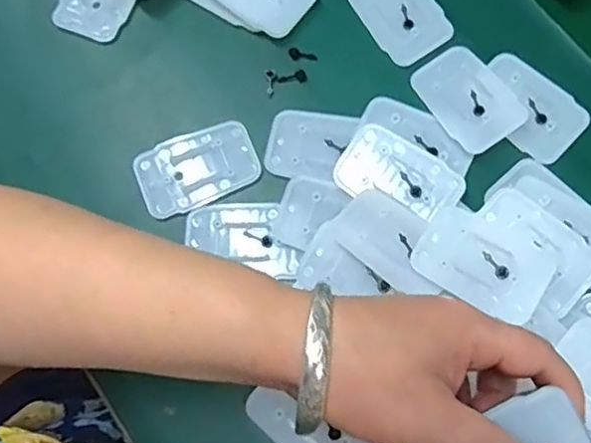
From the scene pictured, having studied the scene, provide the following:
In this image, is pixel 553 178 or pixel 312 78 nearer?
pixel 553 178

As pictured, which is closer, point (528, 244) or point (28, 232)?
point (28, 232)

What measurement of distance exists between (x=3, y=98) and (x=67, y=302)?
217 mm

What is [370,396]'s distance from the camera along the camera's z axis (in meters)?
0.22

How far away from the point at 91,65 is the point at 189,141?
0.09 metres

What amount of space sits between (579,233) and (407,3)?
0.18 meters

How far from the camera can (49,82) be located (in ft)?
1.40

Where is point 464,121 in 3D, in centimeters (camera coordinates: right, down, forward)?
(10.0, -5.9, 37.1)

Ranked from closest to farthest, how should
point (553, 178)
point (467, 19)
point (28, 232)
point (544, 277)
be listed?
point (28, 232) < point (544, 277) < point (553, 178) < point (467, 19)

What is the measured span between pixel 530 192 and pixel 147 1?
0.27m

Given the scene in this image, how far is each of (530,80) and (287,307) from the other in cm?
23.1

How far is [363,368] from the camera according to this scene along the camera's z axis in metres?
0.22

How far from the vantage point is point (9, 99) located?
16.77 inches

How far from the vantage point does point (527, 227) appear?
33.2 cm

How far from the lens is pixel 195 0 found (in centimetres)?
42.2

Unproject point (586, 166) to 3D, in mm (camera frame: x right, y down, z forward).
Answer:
(171, -32, 359)

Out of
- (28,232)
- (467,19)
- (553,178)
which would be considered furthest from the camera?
(467,19)

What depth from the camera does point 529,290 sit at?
12.48 inches

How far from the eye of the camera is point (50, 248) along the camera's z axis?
0.868 ft

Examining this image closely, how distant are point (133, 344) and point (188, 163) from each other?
0.16 m

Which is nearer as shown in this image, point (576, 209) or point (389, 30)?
point (576, 209)

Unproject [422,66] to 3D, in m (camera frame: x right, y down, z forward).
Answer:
(0.079, -0.097, 0.393)

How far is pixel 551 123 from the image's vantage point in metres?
0.37
